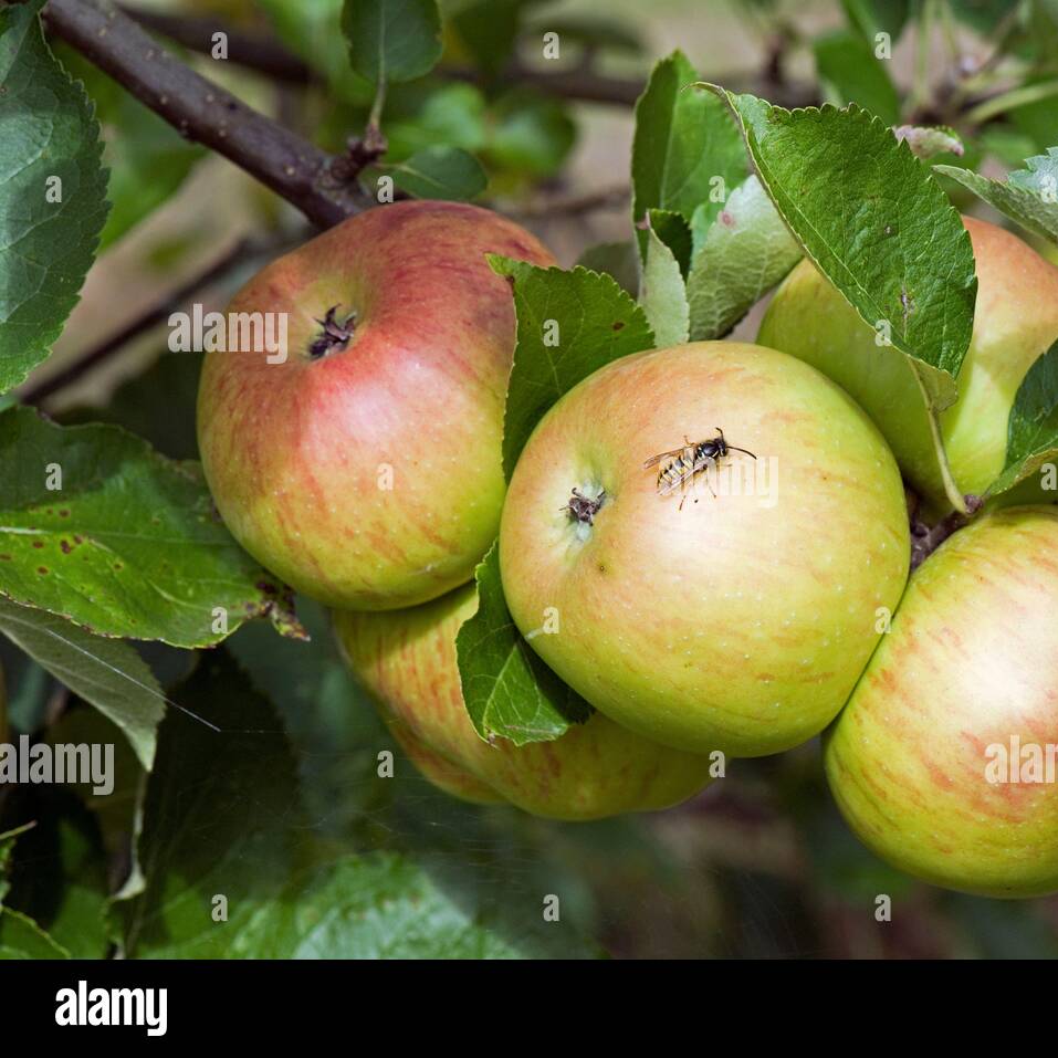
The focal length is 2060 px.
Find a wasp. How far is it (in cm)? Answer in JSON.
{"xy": [691, 464], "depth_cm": 33.7}
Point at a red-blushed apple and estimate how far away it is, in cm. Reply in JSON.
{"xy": [705, 546], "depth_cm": 33.4}
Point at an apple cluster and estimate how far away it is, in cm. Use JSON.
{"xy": [702, 554], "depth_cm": 33.4}
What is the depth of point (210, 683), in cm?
44.1
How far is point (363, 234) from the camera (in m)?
0.382
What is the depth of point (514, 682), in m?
0.358
